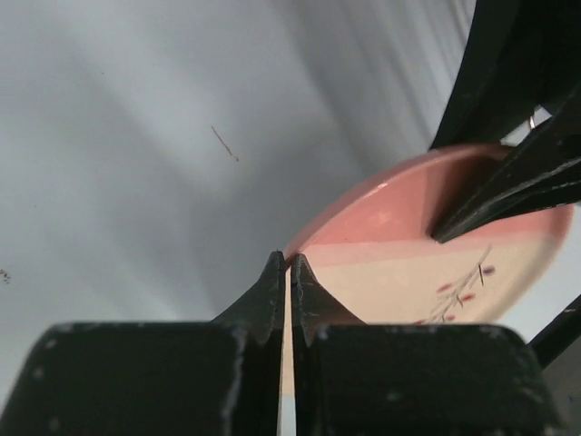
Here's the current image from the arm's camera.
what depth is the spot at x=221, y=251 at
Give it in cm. 22.1 centimetres
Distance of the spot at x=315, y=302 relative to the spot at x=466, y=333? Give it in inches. 2.4 inches
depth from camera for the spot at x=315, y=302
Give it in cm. 9.2 centimetres
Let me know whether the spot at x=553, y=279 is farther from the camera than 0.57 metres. no
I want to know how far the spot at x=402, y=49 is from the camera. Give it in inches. 9.3 inches
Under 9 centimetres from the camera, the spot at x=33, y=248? no
